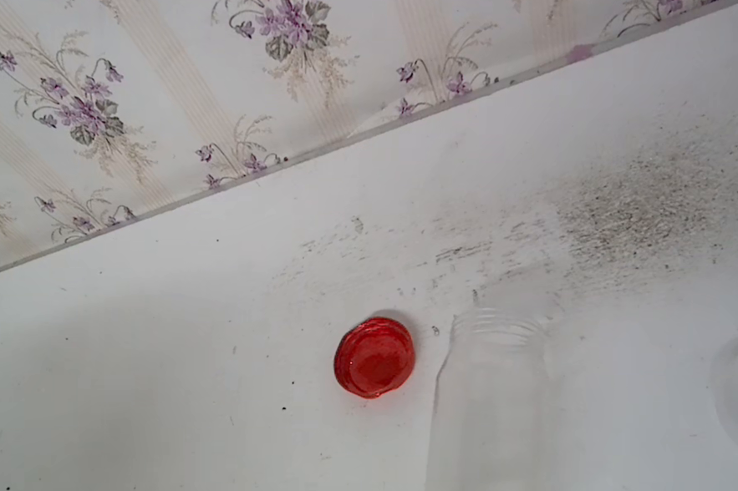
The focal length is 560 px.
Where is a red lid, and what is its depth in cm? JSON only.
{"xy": [377, 347], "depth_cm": 44.6}
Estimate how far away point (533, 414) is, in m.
0.382
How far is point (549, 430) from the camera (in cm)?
37.4
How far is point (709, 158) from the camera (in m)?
0.411
